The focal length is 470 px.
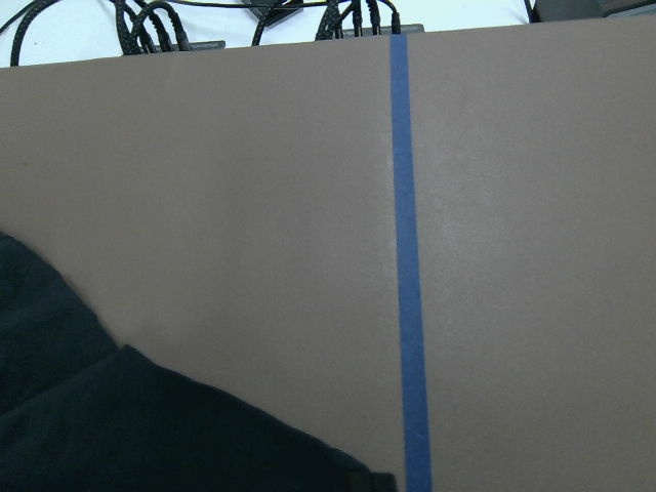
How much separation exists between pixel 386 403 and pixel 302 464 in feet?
0.14

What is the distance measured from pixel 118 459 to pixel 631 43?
13.31 inches

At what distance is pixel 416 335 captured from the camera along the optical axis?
0.678 ft

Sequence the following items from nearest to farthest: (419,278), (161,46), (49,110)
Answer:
1. (419,278)
2. (49,110)
3. (161,46)

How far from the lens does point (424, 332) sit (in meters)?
0.21

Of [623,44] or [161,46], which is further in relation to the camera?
[161,46]

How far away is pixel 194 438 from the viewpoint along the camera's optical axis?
197 millimetres

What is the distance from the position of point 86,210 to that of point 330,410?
169 mm

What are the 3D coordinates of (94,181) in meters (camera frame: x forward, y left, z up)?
(0.264, 0.131, 0.035)

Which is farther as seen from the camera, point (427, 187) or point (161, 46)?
point (161, 46)

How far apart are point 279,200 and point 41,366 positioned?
135 mm

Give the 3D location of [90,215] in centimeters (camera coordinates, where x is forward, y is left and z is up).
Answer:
(25.4, 12.8, 1.5)

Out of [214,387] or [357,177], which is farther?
[357,177]

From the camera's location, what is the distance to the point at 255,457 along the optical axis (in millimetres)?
191

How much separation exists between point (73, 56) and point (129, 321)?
1.189 ft

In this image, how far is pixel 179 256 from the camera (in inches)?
9.35

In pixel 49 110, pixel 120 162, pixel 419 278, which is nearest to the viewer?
pixel 419 278

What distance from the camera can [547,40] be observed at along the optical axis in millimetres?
276

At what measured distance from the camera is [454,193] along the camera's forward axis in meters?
0.24

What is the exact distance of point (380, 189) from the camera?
0.24m

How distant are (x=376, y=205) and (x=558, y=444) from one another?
12.9 cm

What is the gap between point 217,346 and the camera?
0.704 feet

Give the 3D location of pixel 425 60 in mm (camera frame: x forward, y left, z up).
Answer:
(278, -57, 108)
